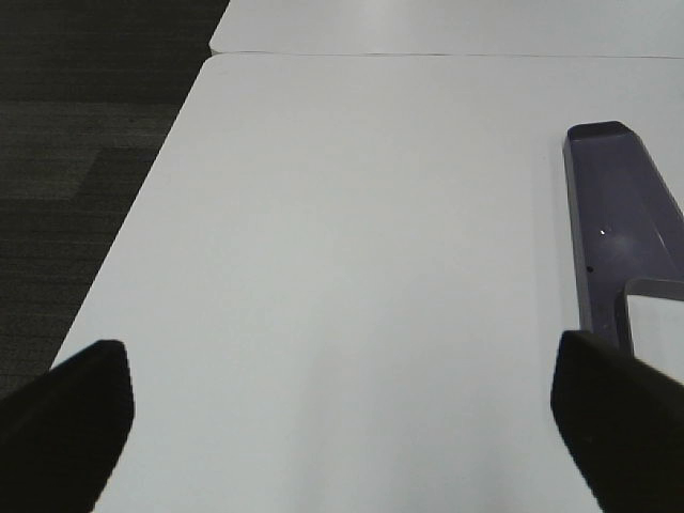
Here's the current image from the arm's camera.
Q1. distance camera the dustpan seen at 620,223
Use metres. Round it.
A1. 0.49 metres.

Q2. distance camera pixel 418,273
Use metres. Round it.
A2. 0.46 metres.

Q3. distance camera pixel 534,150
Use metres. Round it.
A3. 0.56 metres.

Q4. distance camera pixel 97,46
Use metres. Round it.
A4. 2.10 metres.

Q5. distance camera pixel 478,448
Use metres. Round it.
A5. 0.37 metres.

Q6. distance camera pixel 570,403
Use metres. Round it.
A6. 0.11 metres.

